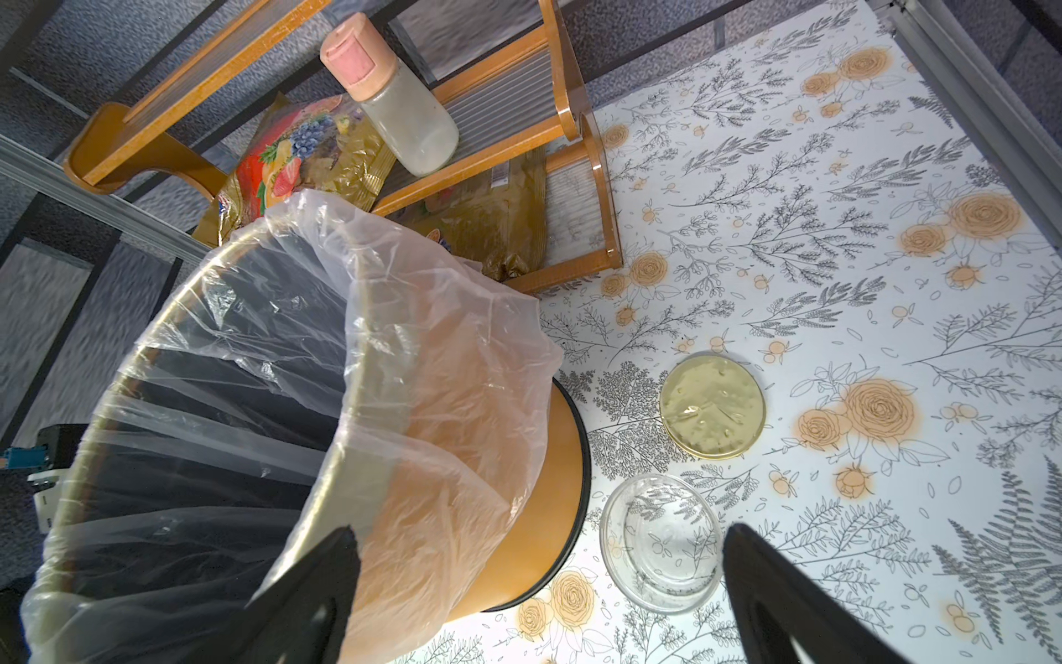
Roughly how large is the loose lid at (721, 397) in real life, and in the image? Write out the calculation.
True size ≈ 8.4 cm
Opposite edges: (676, 443), (748, 371)
Size in the image = √((748 − 676)² + (443 − 371)²) = 102 px
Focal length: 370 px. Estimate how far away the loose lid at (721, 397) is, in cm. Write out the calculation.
Distance = focal length × true size / size in the image = 370 × 8.4 / 102 = 30.5 cm
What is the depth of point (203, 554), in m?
0.231
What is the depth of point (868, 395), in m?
0.288
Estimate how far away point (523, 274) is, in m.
0.449
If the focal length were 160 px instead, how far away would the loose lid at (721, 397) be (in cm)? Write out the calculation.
Distance = focal length × true size / size in the image = 160 × 8.4 / 102 = 13.2 cm
